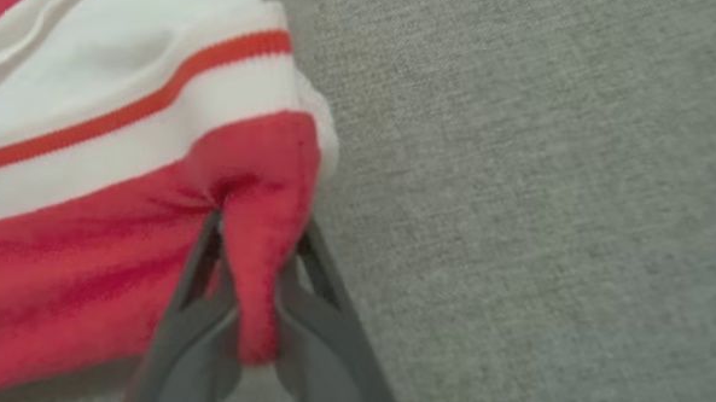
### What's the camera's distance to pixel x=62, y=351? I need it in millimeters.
113 millimeters

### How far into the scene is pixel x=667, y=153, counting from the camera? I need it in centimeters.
13.1 centimeters

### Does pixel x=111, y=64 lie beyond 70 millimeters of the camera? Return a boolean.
True

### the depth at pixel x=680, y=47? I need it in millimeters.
143 millimeters

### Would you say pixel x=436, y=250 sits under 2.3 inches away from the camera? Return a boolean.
False

